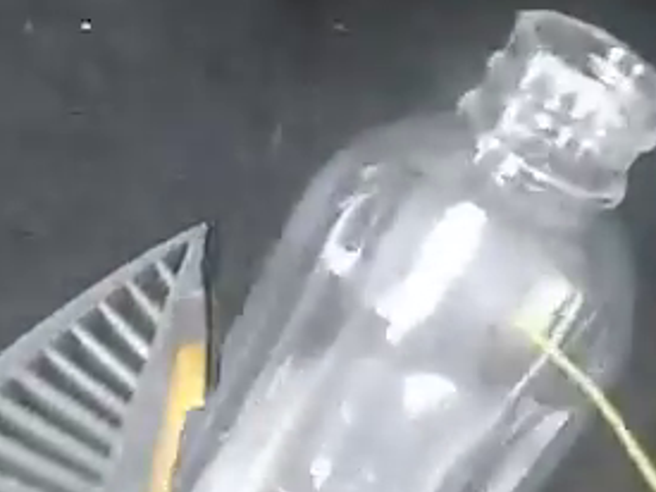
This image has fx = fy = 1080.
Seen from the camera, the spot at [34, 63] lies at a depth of 16.4 cm.
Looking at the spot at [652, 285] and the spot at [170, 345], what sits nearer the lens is the spot at [170, 345].
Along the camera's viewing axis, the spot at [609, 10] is 13.5 cm out.
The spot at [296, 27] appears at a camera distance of 14.8 cm.
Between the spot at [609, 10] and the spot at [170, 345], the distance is 6.8 cm.
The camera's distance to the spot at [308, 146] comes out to 15.7 cm.
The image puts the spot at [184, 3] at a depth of 15.2 cm.
